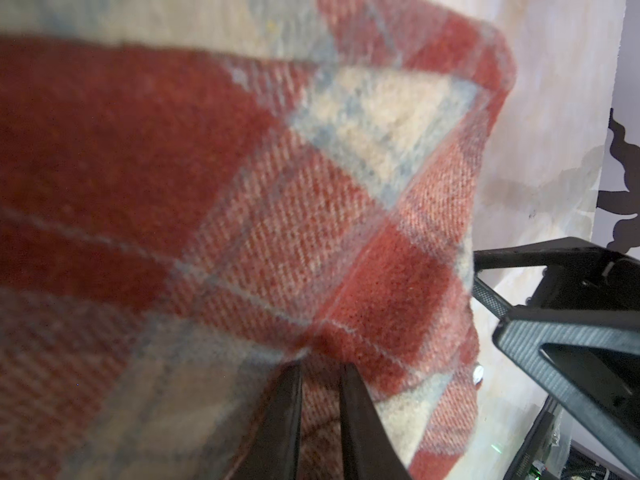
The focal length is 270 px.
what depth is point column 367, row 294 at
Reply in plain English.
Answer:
Point column 367, row 294 has a depth from the camera of 10.2 centimeters.
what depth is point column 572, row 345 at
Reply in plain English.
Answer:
Point column 572, row 345 has a depth from the camera of 11.9 centimeters.
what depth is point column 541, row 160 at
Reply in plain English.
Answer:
Point column 541, row 160 has a depth from the camera of 23.0 centimeters.
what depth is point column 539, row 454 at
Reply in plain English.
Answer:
Point column 539, row 454 has a depth from the camera of 35.9 centimeters.
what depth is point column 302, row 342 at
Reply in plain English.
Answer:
Point column 302, row 342 has a depth from the camera of 9.3 centimeters.
